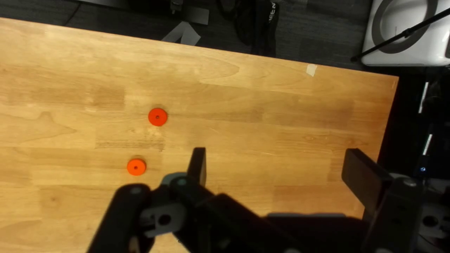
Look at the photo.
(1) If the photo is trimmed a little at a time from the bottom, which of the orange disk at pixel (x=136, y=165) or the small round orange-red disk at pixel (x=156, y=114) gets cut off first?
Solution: the orange disk
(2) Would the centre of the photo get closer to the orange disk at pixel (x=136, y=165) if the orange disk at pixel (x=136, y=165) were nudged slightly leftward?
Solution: no
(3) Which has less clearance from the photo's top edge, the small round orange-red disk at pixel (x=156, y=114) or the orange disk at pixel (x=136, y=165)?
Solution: the small round orange-red disk
